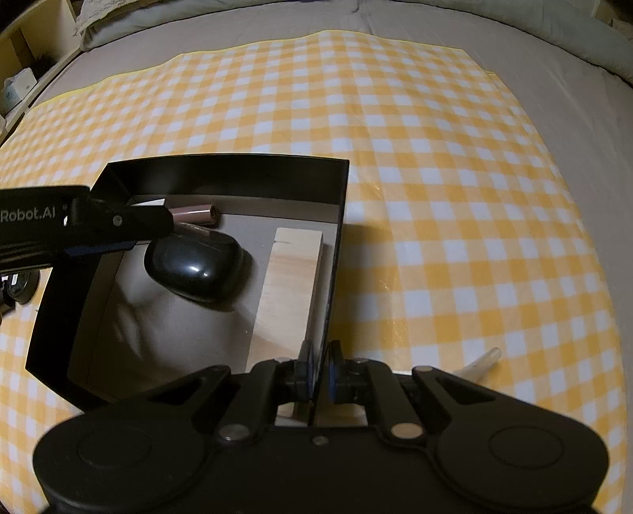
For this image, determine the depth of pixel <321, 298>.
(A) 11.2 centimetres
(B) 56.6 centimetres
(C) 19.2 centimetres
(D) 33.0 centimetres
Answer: C
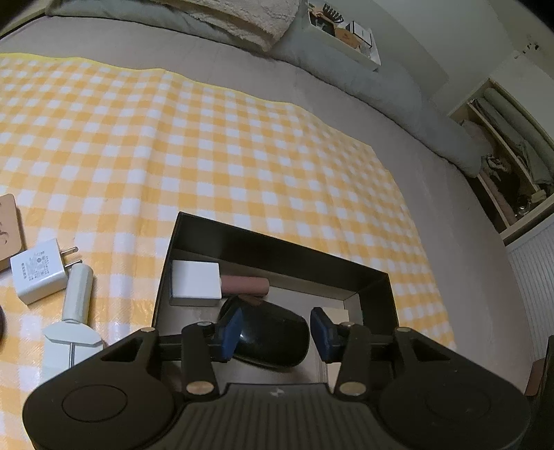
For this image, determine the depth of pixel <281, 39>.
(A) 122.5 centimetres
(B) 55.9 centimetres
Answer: B
